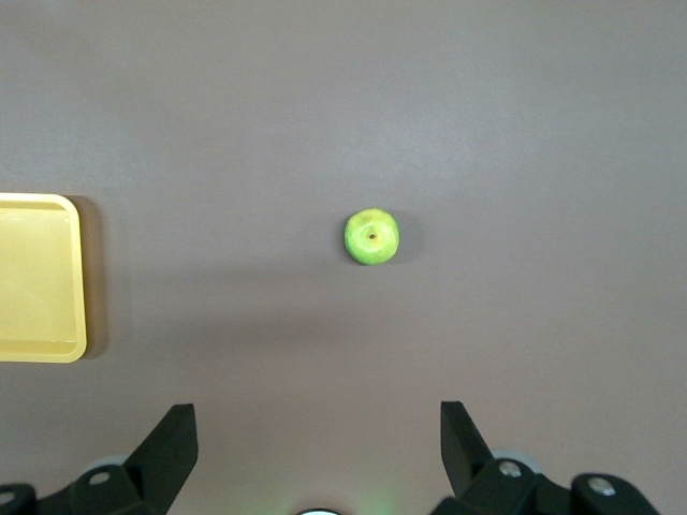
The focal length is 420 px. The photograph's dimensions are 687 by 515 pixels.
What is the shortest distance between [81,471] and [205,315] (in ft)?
1.196

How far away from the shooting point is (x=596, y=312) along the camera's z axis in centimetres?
65.0

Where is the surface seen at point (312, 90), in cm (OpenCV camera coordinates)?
(-4.9, -24.9, 61.1)

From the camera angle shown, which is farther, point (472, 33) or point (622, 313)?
point (622, 313)

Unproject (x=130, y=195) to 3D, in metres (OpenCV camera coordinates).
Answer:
(-0.334, -0.098, 0.639)

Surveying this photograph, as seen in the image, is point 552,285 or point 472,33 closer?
point 472,33

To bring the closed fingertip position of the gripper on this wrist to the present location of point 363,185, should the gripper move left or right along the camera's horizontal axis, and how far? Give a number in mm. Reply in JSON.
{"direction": "right", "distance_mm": 37}

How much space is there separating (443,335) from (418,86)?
15.04 inches

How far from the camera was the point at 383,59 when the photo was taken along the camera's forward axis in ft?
1.977

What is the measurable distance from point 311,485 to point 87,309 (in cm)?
47.3

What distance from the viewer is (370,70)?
0.605m

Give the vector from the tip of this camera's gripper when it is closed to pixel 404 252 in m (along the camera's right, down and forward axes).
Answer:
(0.100, -0.070, 0.479)

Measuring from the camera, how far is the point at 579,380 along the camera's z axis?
667 mm

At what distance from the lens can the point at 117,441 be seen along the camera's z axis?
2.300ft

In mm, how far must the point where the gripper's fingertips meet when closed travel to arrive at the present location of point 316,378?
531

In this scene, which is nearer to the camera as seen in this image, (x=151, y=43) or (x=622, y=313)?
(x=151, y=43)

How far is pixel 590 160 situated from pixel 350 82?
37.7cm

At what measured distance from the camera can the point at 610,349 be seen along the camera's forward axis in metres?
0.658

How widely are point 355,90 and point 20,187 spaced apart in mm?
539

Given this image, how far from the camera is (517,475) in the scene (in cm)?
10.1

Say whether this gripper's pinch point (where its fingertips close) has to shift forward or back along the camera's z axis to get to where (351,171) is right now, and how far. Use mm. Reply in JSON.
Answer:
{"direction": "forward", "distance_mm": 463}

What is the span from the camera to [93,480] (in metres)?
0.102

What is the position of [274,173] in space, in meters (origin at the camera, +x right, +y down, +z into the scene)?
(-0.109, -0.130, 0.630)

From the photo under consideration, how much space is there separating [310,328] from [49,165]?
476 mm

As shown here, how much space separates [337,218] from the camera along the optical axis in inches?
25.11
